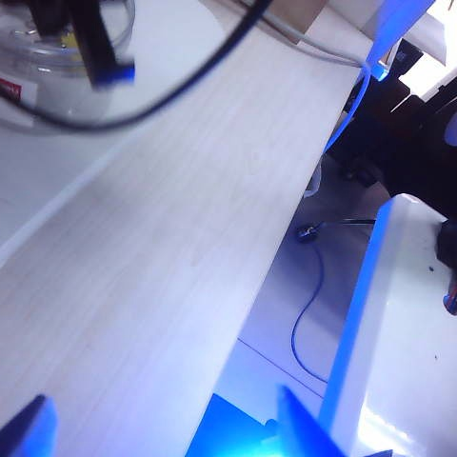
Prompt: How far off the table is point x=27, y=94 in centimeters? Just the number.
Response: 9.6

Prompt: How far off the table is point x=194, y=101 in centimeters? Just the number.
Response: 0.0

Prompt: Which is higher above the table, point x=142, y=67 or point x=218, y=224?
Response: point x=142, y=67

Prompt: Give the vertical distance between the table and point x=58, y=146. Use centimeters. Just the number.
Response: 6.2

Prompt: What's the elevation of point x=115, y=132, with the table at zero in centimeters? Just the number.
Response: 6.2

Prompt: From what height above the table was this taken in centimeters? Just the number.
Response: 28.6

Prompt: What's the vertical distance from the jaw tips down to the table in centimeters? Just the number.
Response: 18.8

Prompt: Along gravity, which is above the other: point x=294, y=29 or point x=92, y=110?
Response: point x=92, y=110

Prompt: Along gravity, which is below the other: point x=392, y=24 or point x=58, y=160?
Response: point x=392, y=24

